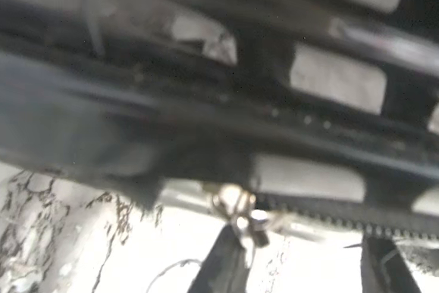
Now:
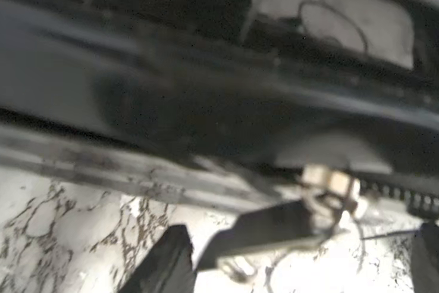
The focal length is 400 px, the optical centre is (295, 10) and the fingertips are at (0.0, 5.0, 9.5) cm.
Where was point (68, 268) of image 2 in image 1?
[65, 222]
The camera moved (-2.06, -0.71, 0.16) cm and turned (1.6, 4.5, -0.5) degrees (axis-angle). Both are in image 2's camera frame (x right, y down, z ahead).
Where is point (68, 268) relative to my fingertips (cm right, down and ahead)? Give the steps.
Match in image 1: (65, 222)
Lens distortion: small
Without the rotation = (65, 222) rotated by (-1.6, -4.5, 0.5) degrees = (15, 246)
Disparity in x = 15 − 68 = -53 px
Pixels from centre = 15 − 295 = -280 px
Depth = (focal length × move right − pixels from centre × move ahead) / disparity = (400 × (-2.06) − (-280) × 0.16) / (-53) = (-824 − (-44.8)) / (-53) = -779.2 / (-53) = 14.7 cm
Right of the camera ≈ -8.4 cm
Down from the camera ≈ 8.9 cm
From the fingertips = (right, down, depth) − fingertips = (-8.4, 8.9, 14.7) − (0.0, 5.0, 9.5) = (-8.4, 3.9, 5.2) cm
Is that point where the fingertips would close? no
